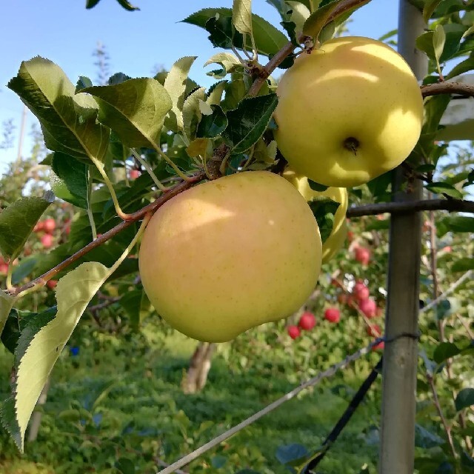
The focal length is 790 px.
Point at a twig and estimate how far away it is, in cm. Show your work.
Location: (110, 232)
Edges: (14, 295), (204, 173)
Apparent size = √((204 - 14)² + (295 - 173)²) = 226 px
Actual size ≈ 11.6 cm
Distance from the camera = focal length · actual size / apparent size = 790 · 11.6 / 226 = 40.5 cm
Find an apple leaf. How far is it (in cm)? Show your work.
Location: (61, 109)
Edges: (21, 63), (102, 159)
Apparent size = √((102 - 21)² + (159 - 63)²) = 126 px
Actual size ≈ 6.3 cm
Distance from the camera = focal length · actual size / apparent size = 790 · 6.3 / 126 = 39.5 cm
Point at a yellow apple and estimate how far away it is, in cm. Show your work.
Location: (230, 255)
Edges: (147, 294), (313, 217)
Apparent size = √((313 - 147)² + (294 - 217)²) = 183 px
Actual size ≈ 9.1 cm
Distance from the camera = focal length · actual size / apparent size = 790 · 9.1 / 183 = 39.3 cm
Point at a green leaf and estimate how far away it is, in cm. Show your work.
Location: (50, 338)
Edges: (15, 438), (90, 262)
Apparent size = √((90 - 15)² + (438 - 262)²) = 191 px
Actual size ≈ 8.9 cm
Distance from the camera = focal length · actual size / apparent size = 790 · 8.9 / 191 = 36.8 cm
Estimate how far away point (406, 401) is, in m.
0.557
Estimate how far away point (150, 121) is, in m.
0.400
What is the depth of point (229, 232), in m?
0.388
